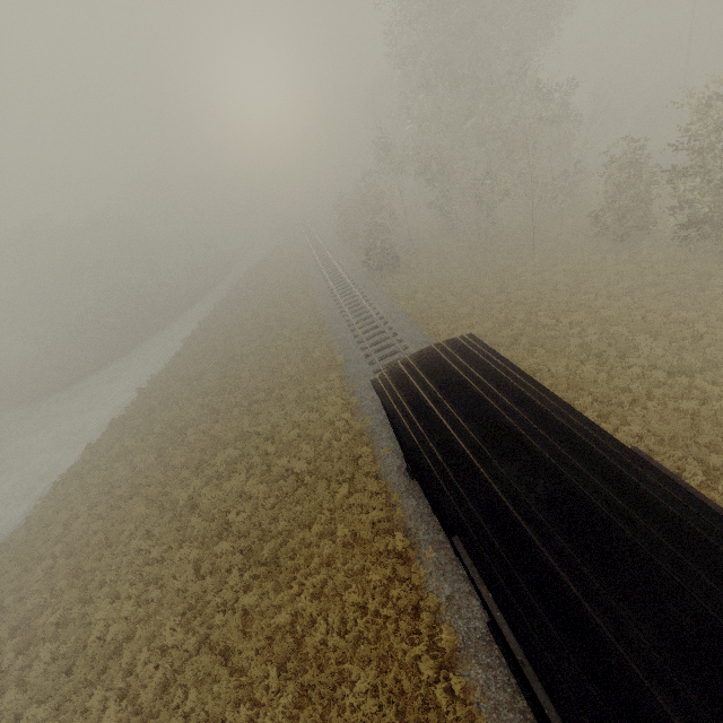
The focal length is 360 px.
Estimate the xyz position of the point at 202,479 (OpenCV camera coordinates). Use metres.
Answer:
(-8.03, 5.98, 18.30)

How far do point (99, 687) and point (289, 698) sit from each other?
22.4 ft

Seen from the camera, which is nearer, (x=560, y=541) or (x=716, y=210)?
(x=560, y=541)

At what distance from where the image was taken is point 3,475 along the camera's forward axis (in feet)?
93.3

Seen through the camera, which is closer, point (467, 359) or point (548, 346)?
point (467, 359)

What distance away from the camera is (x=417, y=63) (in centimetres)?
2564

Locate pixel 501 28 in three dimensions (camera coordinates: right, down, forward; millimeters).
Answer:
(9196, -21929, 23828)

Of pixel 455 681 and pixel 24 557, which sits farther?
pixel 24 557

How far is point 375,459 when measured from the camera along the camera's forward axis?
50.5ft

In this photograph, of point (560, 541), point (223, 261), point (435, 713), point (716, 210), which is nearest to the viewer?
point (560, 541)

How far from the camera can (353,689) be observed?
9.57 metres

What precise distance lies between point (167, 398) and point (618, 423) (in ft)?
90.7

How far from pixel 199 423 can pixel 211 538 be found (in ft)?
31.8

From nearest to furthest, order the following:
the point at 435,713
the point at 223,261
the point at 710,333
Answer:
1. the point at 435,713
2. the point at 710,333
3. the point at 223,261

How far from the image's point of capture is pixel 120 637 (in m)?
12.8

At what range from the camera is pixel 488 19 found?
22766 mm

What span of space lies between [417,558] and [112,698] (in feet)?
34.2

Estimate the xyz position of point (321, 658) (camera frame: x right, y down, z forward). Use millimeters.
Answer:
(-1155, 8543, 10414)

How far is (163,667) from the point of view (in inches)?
453

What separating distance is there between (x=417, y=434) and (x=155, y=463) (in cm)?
1893

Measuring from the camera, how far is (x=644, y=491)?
571cm
